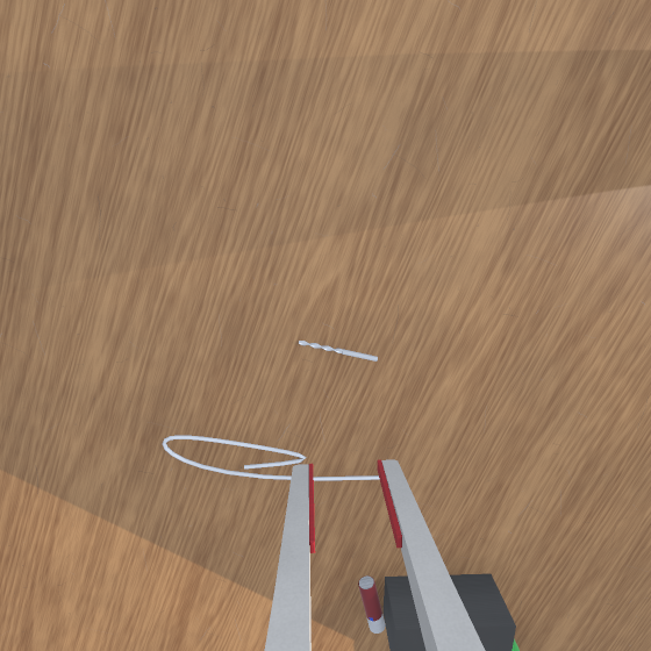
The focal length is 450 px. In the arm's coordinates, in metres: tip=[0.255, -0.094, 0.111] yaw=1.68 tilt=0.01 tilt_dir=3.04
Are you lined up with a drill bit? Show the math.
Drill bit: at (340, 351)
Spot straight below the gripper: (326, 334)
Offset right in the image ≈ 0.010 m
Offset up in the image ≈ -0.013 m
Image right, in the arm's axes = (cos(yaw), sin(yaw)) = (cos(1.68), sin(1.68)) = (-0.109, 0.994)
Image up, in the arm's axes = (-sin(yaw), cos(yaw)) = (-0.994, -0.109)
Move = offset right · image right + offset up · image up = 0.010 · (-0.109, 0.994) + (-0.013) · (-0.994, -0.109) = (0.012, 0.011) m
New position = tip + move = (0.255, -0.094) + (0.012, 0.011) = (0.267, -0.083) m
Distance to move = √(0.012² + 0.011²) = 0.016 m
Lined up (within 0.02 m)? 0.016 < 0.02, so yes
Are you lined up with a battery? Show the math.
Battery: at (371, 603)
Spot straight below the gripper: (326, 334)
Offset right in the image ≈ 0.030 m
Offset up in the image ≈ -0.236 m
Image right, in the arm's axes = (cos(yaw), sin(yaw)) = (cos(1.68), sin(1.68)) = (-0.109, 0.994)
Image up, in the arm's axes = (-sin(yaw), cos(yaw)) = (-0.994, -0.109)
Move = offset right · image right + offset up · image up = 0.030 · (-0.109, 0.994) + (-0.236) · (-0.994, -0.109) = (0.231, 0.056) m
New position = tip + move = (0.255, -0.094) + (0.231, 0.056) = (0.486, -0.038) m
Distance to move = √(0.231² + 0.056²) = 0.238 m
Lined up (within 0.02 m)? 0.238 ≥ 0.02, so no
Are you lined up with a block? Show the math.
Block: at (474, 599)
Spot straight below the gripper: (326, 334)
Offset right in the image ≈ 0.114 m
Offset up in the image ≈ -0.225 m
Image right, in the arm's axes = (cos(yaw), sin(yaw)) = (cos(1.68), sin(1.68)) = (-0.109, 0.994)
Image up, in the arm's axes = (-sin(yaw), cos(yaw)) = (-0.994, -0.109)
Move = offset right · image right + offset up · image up = 0.114 · (-0.109, 0.994) + (-0.225) · (-0.994, -0.109) = (0.211, 0.138) m
New position = tip + move = (0.255, -0.094) + (0.211, 0.138) = (0.466, 0.044) m
Distance to move = √(0.211² + 0.138²) = 0.252 m
Lined up (within 0.02 m)? 0.252 ≥ 0.02, so no
